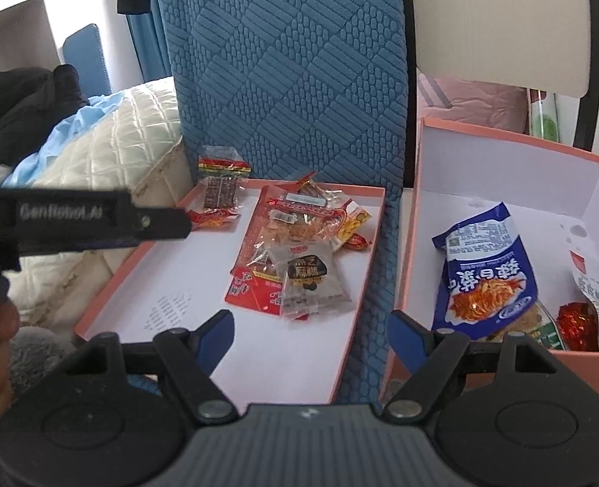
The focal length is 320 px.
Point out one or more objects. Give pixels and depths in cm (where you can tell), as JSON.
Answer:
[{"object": "blue textured cushion", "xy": [289, 77], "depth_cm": 39.9}, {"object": "clear packet", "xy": [310, 282]}, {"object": "shallow pink lid", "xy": [131, 274], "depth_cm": 41.9}, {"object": "blue bag", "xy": [485, 274], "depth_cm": 26.9}, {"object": "deeper pink box", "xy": [524, 152], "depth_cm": 34.2}]

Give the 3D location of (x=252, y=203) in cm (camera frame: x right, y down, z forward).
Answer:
(-7.6, -6.5, 51.1)

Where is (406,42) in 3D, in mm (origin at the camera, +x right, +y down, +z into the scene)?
(139, -261, 339)

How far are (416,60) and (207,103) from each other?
0.325 m

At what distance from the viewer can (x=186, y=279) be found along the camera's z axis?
0.408 m

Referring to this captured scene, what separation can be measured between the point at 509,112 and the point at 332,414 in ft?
3.633

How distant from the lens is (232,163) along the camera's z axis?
51.3 centimetres

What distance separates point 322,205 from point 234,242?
0.450 feet

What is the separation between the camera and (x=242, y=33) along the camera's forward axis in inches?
14.76

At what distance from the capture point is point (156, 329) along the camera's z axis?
35.1cm

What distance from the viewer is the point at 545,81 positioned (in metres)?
0.311

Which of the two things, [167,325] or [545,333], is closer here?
[545,333]

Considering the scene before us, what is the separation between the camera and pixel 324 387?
0.873ft

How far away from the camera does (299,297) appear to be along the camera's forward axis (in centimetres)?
34.0

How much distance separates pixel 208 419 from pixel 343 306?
290 millimetres

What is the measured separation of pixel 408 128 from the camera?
415mm

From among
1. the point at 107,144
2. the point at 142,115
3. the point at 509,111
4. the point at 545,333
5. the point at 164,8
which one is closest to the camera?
the point at 545,333

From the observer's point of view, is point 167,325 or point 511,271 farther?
point 167,325
